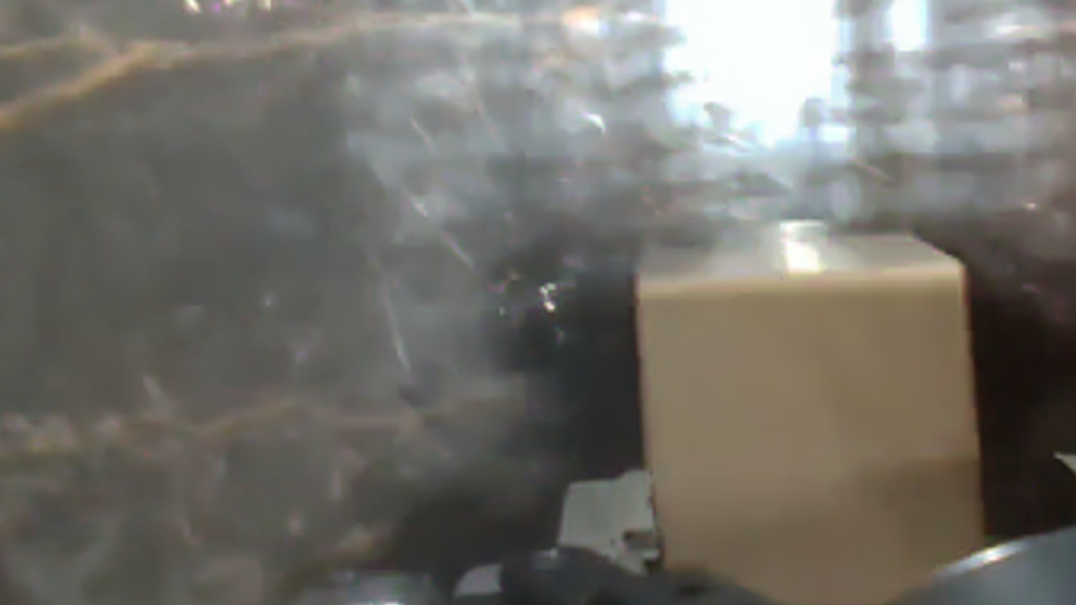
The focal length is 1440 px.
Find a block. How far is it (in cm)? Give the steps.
Position in the image: (807, 409)
Opposite edges: (644, 427), (975, 406)
Span in the image = sqrt((975 - 644)^2 + (427 - 406)^2) = 332 px
Physical span: about 4.1 cm
Depth = focal length * physical span / span in the image = 1440 * 4.1 / 332 = 17.8 cm
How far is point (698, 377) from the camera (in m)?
0.182
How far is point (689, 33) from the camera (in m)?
0.250
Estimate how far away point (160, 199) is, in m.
0.255
